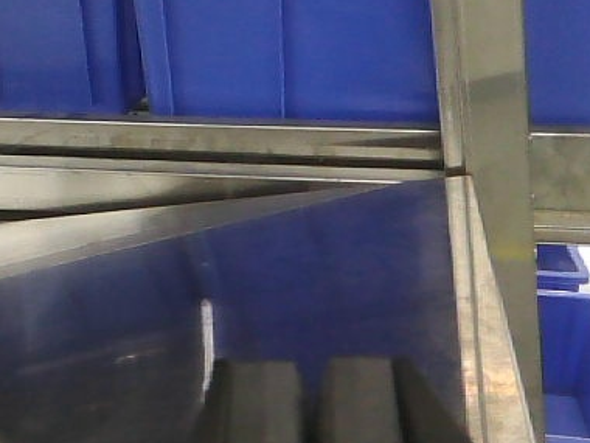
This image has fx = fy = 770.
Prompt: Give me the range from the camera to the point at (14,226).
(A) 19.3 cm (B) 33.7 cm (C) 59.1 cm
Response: C

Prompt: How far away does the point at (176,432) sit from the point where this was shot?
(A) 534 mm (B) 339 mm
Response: B

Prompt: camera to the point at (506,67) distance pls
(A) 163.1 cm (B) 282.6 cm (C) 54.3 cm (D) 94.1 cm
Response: C

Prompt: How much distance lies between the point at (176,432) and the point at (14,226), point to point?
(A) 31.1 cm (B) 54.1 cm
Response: A

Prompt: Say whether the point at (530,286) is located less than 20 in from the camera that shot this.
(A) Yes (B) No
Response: B

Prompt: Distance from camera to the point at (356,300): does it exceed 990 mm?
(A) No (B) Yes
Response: A

